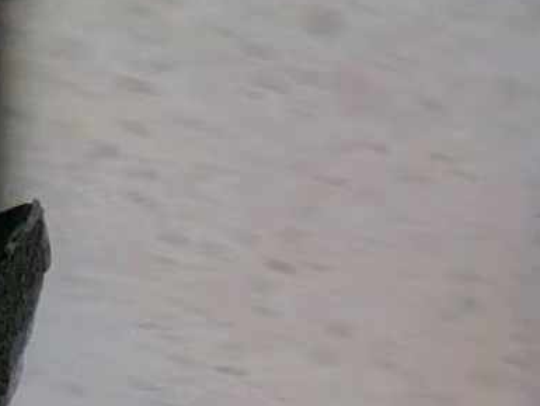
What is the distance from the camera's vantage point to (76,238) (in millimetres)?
172

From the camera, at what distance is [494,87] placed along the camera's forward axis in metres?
0.145

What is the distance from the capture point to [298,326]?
0.171m

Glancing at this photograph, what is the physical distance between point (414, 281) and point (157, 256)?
0.047 m

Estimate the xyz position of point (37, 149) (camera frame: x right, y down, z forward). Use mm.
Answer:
(-41, -9, 166)

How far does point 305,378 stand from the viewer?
176mm

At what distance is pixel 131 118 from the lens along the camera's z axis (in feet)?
0.525

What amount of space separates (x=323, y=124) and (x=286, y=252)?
2.5 cm

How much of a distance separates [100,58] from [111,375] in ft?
0.215

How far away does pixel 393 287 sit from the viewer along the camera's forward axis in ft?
0.538

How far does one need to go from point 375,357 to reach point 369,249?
2.3 centimetres

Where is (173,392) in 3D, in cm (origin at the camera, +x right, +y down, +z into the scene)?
(-1.9, 3.8, 18.3)

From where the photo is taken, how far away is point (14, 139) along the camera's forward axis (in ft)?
0.545

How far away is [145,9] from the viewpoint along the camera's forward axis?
15.2cm

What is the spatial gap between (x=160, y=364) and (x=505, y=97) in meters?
0.084

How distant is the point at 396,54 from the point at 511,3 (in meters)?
0.019

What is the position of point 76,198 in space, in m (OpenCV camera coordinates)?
(-0.035, -0.001, 0.169)

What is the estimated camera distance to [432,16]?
0.468ft
